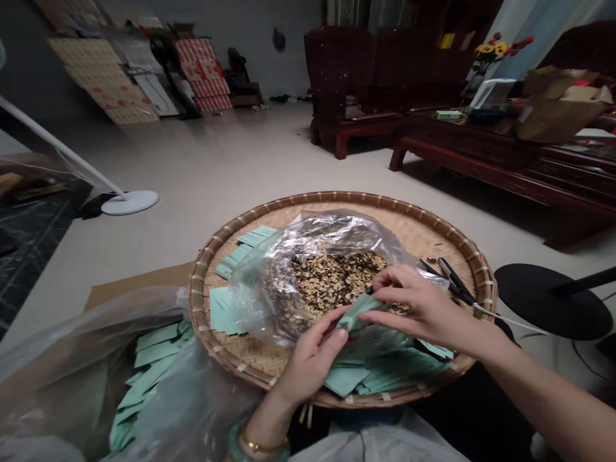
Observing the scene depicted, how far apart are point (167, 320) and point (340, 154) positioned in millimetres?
2008

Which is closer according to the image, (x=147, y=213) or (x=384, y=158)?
(x=147, y=213)

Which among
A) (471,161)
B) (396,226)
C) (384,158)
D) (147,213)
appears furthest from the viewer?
(384,158)

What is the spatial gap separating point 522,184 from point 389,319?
1483mm

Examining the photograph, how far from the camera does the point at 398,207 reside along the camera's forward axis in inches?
25.15

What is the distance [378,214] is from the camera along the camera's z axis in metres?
0.675

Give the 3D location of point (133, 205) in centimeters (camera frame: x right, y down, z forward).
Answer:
(-128.6, -25.6, 160.1)

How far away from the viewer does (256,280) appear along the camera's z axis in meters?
0.356

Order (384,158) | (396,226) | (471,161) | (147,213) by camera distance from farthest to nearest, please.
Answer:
(384,158) → (147,213) → (471,161) → (396,226)

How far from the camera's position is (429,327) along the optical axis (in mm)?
187

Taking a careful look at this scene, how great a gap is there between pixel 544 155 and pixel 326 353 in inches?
59.99

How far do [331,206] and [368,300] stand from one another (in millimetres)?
548

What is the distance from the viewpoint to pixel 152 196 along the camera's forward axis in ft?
5.526

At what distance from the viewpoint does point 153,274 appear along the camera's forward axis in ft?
2.025

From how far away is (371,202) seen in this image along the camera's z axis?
68.7 cm

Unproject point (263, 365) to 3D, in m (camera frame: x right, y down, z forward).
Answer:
(-0.075, 0.311, 0.357)

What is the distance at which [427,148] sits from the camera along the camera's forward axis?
51.12 inches

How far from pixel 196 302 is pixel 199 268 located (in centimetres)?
11.2

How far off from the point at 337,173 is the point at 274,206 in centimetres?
138.5

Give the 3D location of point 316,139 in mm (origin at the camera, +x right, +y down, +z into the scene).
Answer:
(110, -1416, 2331)

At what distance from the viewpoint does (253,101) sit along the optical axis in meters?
4.083

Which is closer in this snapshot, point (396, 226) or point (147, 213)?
point (396, 226)
